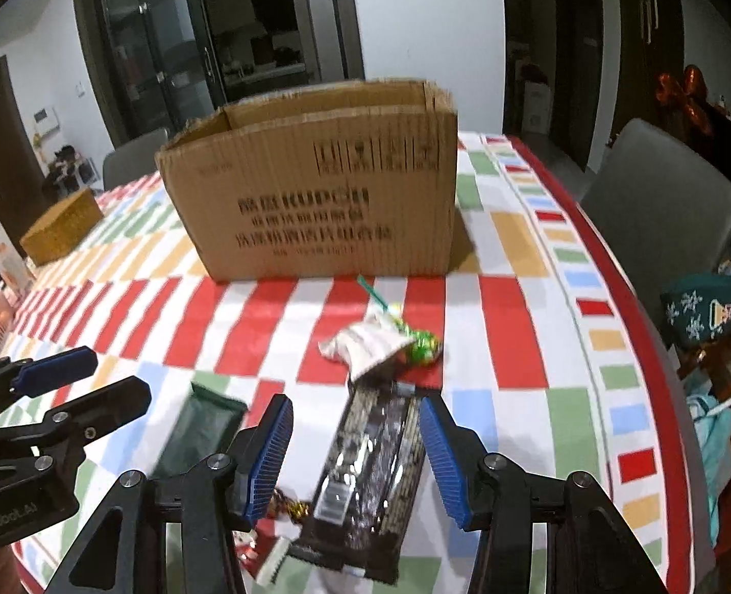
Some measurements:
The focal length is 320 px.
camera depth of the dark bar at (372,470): 156 mm
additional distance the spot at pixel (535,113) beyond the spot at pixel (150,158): 1852 mm
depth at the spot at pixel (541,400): 187 mm
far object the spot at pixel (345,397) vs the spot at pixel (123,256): the spot at pixel (123,256)
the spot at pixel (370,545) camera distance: 128 mm
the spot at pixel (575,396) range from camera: 184 mm
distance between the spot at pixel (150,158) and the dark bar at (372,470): 978 mm
